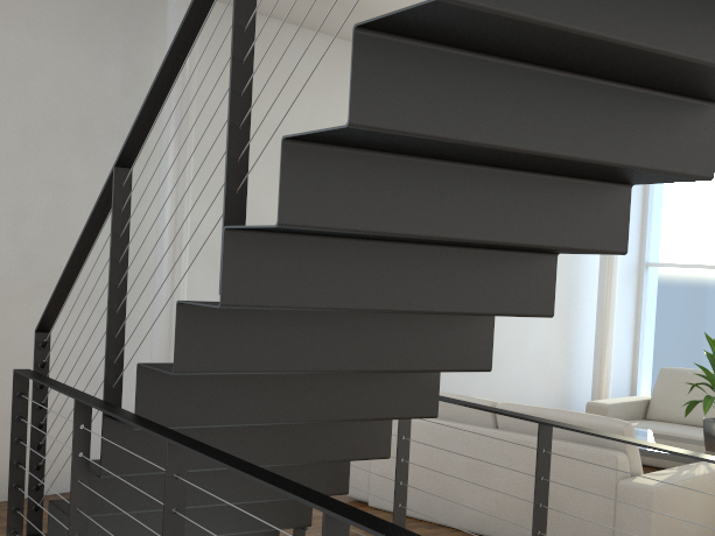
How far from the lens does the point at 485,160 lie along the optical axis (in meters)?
2.10

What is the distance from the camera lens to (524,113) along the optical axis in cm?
193

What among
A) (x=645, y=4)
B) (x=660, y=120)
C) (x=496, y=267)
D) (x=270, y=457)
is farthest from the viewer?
(x=270, y=457)

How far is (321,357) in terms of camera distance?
2.57 metres

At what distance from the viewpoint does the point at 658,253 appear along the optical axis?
863cm

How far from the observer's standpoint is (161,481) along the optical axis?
10.3 feet

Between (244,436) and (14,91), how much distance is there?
2287 millimetres

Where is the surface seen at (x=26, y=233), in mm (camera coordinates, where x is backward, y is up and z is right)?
(-4616, 147, -1436)

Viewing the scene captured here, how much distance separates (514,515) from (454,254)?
2.04 meters

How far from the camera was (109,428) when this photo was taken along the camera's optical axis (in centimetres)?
280

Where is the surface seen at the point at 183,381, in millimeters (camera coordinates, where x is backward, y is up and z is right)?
(-2645, -289, -439)

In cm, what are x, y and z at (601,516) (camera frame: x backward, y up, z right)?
(-390, -96, 94)

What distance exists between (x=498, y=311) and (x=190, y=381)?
0.80 meters

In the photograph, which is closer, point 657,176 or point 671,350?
point 657,176

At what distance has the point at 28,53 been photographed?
460 centimetres

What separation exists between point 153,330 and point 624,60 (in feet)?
11.0

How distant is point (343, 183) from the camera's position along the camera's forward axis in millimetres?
2022

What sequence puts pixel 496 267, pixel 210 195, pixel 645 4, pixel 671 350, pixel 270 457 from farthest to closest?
1. pixel 671 350
2. pixel 210 195
3. pixel 270 457
4. pixel 496 267
5. pixel 645 4

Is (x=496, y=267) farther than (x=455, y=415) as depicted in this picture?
No

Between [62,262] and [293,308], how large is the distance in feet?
9.06

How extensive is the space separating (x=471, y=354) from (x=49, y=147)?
2622 mm

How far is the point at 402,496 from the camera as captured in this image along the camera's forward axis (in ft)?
11.0

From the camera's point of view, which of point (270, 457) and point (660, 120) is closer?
point (660, 120)
